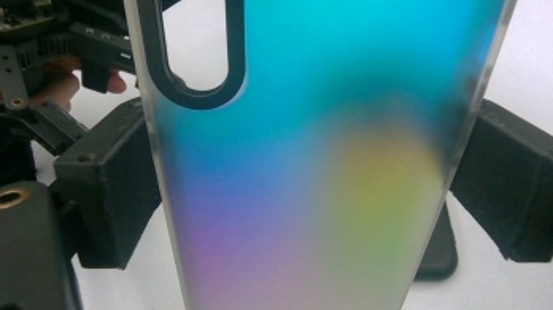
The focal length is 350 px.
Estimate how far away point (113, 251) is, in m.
0.072
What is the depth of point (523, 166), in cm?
7.1
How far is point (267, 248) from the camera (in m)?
0.088
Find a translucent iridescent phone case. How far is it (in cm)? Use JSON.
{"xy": [307, 153], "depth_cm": 7.4}
